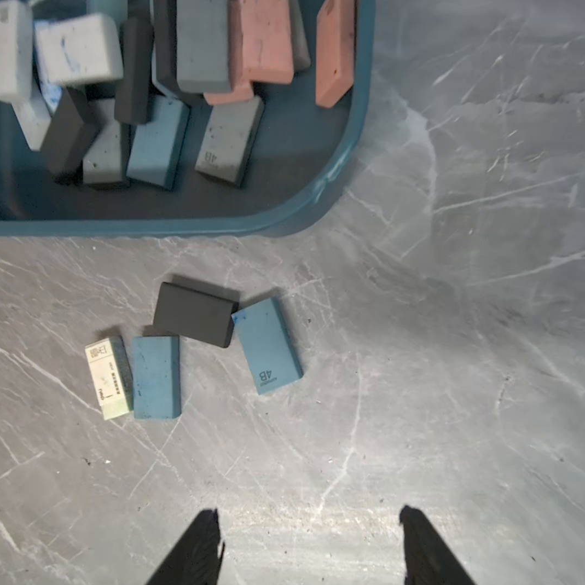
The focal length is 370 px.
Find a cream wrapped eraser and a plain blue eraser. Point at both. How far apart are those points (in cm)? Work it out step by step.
Cream wrapped eraser: pixel (108, 378), depth ≈ 21.2 cm
Plain blue eraser: pixel (156, 378), depth ≈ 20.8 cm
Gap across the image ≈ 2.9 cm
Depth gap = 21.2 − 20.8 = 0.4 cm
Straight-line distance = √(gap across the image² + depth gap²) = √(2.9² + 0.4²) = 2.9 cm
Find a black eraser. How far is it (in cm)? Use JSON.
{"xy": [192, 315], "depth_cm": 20.5}
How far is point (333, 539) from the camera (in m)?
0.200
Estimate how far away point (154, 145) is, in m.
0.205
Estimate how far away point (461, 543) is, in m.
0.189
